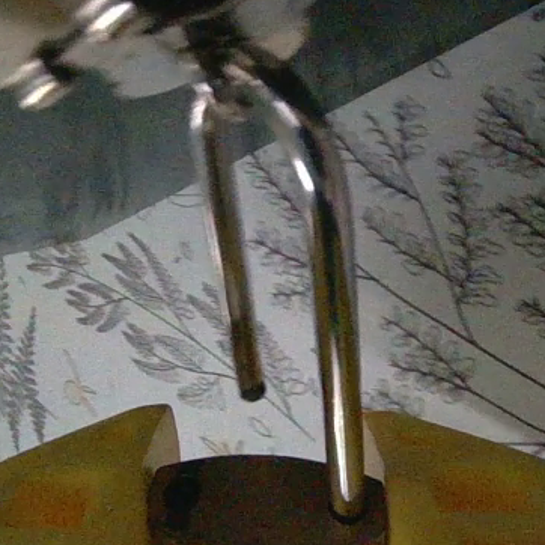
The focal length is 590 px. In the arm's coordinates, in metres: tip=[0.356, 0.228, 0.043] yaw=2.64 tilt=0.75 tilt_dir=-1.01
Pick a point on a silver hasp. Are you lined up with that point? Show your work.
Silver hasp: pixel (0, 5)
Going straight down, the gripper lands at: (267, 438)
Error right in the picture ≈ 0.002 m
Error up in the picture ≈ 0.059 m
Picture right, in the arm's axes = (cos(yaw), sin(yaw)) = (cos(2.64), sin(2.64)) = (-0.877, 0.481)
Picture up, in the arm's axes = (-sin(yaw), cos(yaw)) = (-0.481, -0.877)
Move = error right * picture right + error up * picture up = 0.002 * (-0.877, 0.481) + 0.059 * (-0.481, -0.877) = (-0.030, -0.051) m
Goal = tip + move = (0.356, 0.228) + (-0.030, -0.051) = (0.326, 0.177) m
Distance to move = sqrt((-0.030)^2 + (-0.051)^2) = 0.059 m
Lined up (within 0.02 m)? 0.059 >= 0.02, so no
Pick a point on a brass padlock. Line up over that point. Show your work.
Brass padlock: pixel (258, 511)
Going straight down, the gripper lands at: (267, 438)
Error right in the picture ≈ 0.008 m
Error up in the picture ≈ -0.004 m
Picture right, in the arm's axes = (cos(yaw), sin(yaw)) = (cos(2.64), sin(2.64)) = (-0.877, 0.481)
Picture up, in the arm's axes = (-sin(yaw), cos(yaw)) = (-0.481, -0.877)
Move = error right * picture right + error up * picture up = 0.008 * (-0.877, 0.481) + (-0.004) * (-0.481, -0.877) = (-0.005, 0.007) m
Goal = tip + move = (0.356, 0.228) + (-0.005, 0.007) = (0.351, 0.235) m
Distance to move = sqrt((-0.005)^2 + 0.007^2) = 0.009 m
Lined up to begin with (within 0.02 m)? 0.009 < 0.02, so yes
